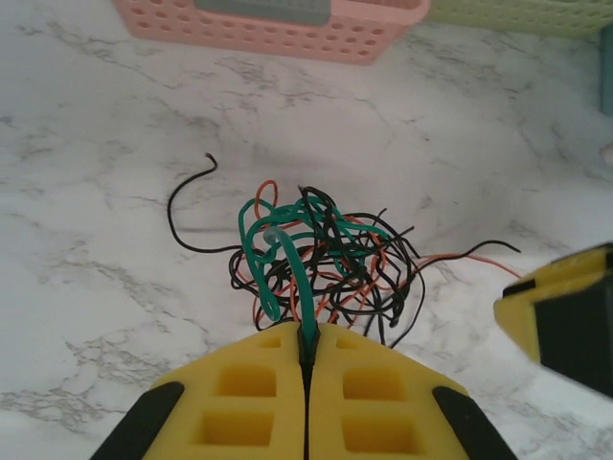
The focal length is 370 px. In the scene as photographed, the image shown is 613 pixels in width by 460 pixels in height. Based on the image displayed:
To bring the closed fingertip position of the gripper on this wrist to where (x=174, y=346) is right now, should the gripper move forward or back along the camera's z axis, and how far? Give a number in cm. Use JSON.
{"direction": "forward", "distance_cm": 17.2}

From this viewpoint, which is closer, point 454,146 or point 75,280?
point 75,280

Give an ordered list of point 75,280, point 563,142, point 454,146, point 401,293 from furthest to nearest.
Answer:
point 563,142
point 454,146
point 401,293
point 75,280

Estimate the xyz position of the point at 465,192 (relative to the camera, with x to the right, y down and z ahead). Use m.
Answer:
(0.138, -0.032, 0.321)

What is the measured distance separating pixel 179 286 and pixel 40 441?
0.438 feet

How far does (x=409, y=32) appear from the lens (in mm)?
324

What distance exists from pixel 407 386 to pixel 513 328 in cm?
17.8

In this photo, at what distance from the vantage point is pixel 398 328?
299 mm

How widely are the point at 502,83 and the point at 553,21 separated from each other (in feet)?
0.210

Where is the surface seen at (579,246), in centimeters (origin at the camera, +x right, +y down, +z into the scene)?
(25.1, 1.6, 33.7)

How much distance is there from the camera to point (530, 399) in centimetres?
31.5

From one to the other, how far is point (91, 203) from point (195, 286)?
0.095 meters

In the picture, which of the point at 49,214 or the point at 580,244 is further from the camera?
the point at 580,244

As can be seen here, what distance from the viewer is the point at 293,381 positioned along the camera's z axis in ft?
0.215

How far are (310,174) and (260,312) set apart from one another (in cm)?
11.3

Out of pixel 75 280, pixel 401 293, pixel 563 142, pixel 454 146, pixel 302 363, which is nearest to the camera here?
pixel 302 363

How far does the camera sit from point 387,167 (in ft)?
1.016

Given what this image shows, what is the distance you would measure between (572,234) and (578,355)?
199 millimetres

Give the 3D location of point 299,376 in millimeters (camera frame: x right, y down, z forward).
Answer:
(-1, 27, 68)

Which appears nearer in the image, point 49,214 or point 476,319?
point 49,214

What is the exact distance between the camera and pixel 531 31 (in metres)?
0.341

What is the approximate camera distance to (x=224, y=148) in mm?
286

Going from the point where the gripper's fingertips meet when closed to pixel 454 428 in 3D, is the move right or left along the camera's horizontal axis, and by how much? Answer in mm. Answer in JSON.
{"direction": "right", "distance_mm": 21}

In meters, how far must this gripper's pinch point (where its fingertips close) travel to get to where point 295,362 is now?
0.024

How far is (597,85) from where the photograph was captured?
1.170ft

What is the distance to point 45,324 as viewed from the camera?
0.831 feet

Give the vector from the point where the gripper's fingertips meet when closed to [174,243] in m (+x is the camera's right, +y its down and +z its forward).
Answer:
(-0.096, -0.019, 0.178)
